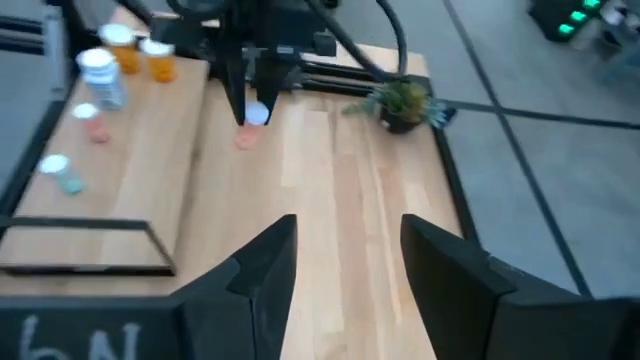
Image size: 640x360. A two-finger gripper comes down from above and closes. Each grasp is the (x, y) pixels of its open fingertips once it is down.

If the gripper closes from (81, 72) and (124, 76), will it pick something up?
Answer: Yes

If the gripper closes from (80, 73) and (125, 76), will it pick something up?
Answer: Yes

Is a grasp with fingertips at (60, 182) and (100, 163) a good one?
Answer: No

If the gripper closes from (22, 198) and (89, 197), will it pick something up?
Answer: No

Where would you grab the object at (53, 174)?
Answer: [[43, 187], [83, 166]]

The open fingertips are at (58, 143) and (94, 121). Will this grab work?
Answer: No

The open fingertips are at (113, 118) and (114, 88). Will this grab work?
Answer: No

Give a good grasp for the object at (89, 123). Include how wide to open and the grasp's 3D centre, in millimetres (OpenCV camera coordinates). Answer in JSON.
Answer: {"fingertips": [[74, 135], [109, 115]], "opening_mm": 54, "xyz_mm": [-335, -77, 468]}

